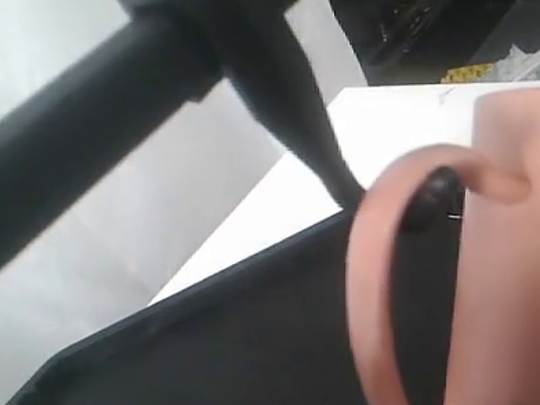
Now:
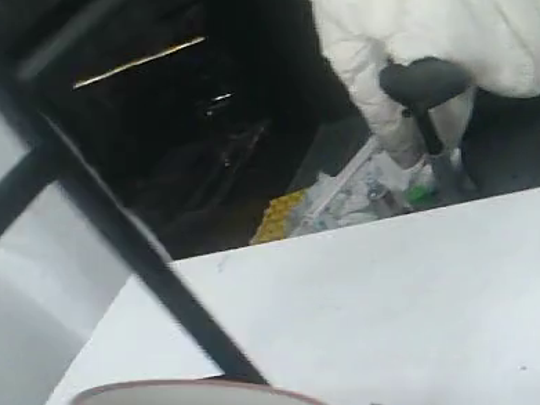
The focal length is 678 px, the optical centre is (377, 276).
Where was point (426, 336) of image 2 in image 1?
out of view
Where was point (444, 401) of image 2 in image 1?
out of view
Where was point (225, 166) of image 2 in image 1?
[404, 28]
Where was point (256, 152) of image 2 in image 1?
[439, 19]
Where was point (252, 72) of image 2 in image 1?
out of view
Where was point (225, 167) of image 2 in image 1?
[404, 30]
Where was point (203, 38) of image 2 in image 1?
out of view
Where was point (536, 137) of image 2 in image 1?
out of view
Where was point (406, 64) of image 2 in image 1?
out of view
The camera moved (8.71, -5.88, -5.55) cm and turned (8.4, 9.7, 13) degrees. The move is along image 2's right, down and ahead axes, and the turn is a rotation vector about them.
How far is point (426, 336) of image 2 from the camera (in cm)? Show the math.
Same point in image 1: out of view, so can't triangulate
Estimated depth: about 55.1 cm
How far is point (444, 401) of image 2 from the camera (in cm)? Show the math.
Same point in image 1: out of view, so can't triangulate
Estimated depth: about 49.9 cm
